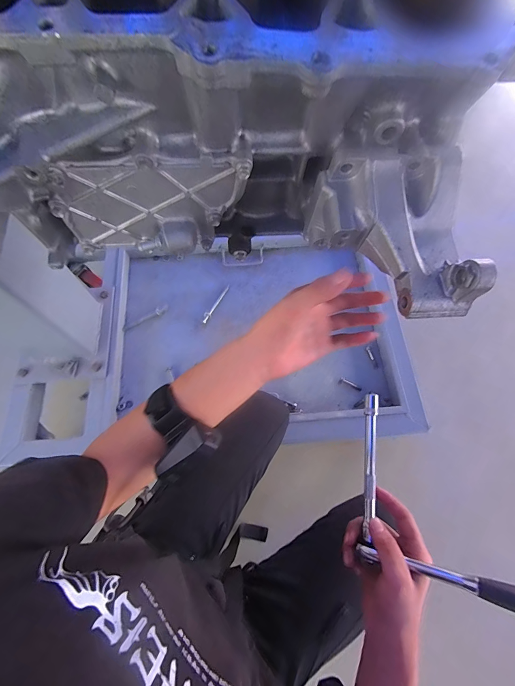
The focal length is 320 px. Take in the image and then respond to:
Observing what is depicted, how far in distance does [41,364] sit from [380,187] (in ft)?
2.60

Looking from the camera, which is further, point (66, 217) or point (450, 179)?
point (66, 217)

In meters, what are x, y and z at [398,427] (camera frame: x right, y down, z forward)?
(0.321, 0.193, 0.728)

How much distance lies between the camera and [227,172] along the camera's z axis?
276mm

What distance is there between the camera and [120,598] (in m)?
0.24

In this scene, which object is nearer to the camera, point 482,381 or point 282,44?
point 282,44

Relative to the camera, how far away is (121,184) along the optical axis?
281mm

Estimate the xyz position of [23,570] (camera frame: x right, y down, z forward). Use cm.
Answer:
(-15.0, 14.6, 19.8)

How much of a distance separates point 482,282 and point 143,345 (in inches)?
28.60

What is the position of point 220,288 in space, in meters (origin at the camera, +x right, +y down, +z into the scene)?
(-0.102, -0.149, 0.870)

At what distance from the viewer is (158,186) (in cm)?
28.6

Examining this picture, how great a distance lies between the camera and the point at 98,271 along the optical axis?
3.164 feet

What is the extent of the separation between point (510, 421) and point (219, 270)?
91.5 centimetres

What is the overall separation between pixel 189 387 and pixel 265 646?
0.40 meters

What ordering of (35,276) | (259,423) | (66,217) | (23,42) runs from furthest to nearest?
(35,276) → (259,423) → (66,217) → (23,42)

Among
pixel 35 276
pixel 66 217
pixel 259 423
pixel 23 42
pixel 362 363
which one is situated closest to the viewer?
pixel 23 42

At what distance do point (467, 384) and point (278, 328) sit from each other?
861mm

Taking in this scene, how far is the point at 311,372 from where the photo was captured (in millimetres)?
783

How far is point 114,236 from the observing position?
34.4 cm

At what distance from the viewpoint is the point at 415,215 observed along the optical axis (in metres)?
0.28

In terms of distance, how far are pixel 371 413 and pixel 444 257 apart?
20.3 cm

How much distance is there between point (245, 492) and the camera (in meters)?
0.54
